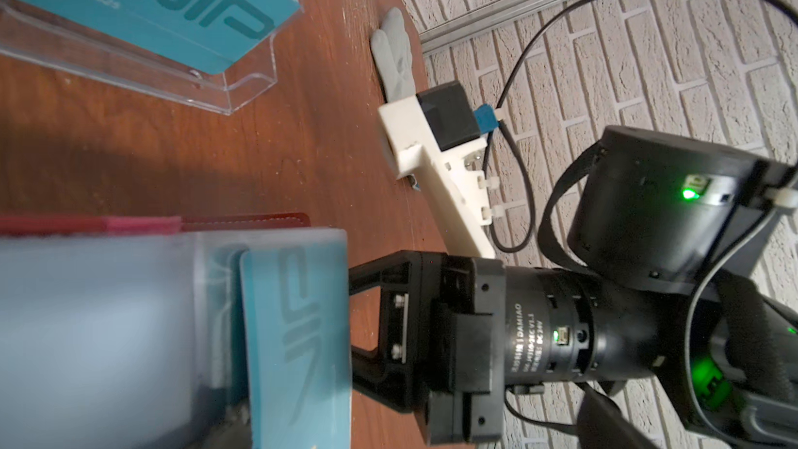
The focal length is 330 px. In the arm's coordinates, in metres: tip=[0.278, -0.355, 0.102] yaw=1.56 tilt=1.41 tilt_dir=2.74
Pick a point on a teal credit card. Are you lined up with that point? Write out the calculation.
Teal credit card: pixel (286, 373)
Where the gripper would land if lowered vertically: (307, 424)
Gap right in the image ≈ -0.016 m
Gap up in the image ≈ 0.011 m
Image right, in the arm's axes = (cos(yaw), sin(yaw)) = (cos(1.56), sin(1.56)) = (0.011, 1.000)
Image up, in the arm's axes = (-sin(yaw), cos(yaw)) = (-1.000, 0.011)
Move = gap right × image right + gap up × image up = -0.016 × (0.011, 1.000) + 0.011 × (-1.000, 0.011) = (-0.011, -0.016) m
Goal = tip + move = (0.278, -0.355) + (-0.011, -0.016) = (0.267, -0.371) m
Distance to move = √((-0.011)² + (-0.016)²) = 0.019 m
Lined up (within 0.02 m)? 0.019 < 0.02, so yes
